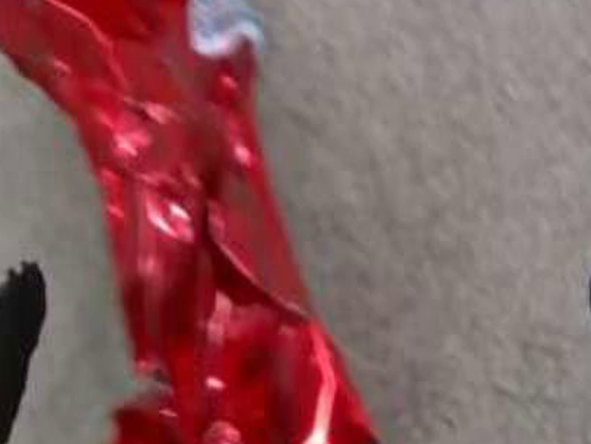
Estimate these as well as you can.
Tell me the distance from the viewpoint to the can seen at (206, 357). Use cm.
11.3
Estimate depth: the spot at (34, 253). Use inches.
6.5
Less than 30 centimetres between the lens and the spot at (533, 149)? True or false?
True.
